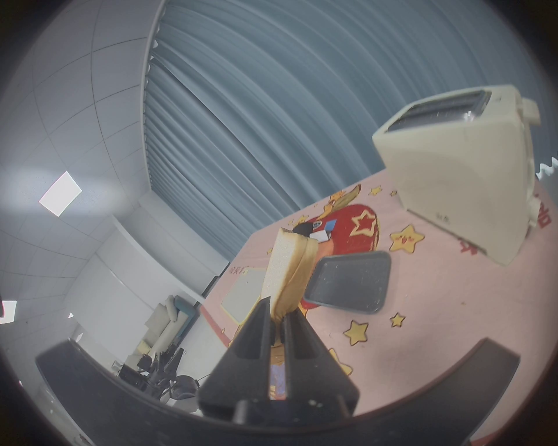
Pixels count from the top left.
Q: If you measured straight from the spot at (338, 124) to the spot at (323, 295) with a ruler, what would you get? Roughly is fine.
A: Roughly 3 feet.
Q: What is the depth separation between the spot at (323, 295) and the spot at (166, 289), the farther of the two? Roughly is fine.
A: I'd say 9 feet.
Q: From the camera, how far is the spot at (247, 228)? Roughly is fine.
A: The camera is 7 feet from the spot at (247, 228).
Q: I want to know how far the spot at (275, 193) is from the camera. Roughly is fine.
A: 4 feet, roughly.
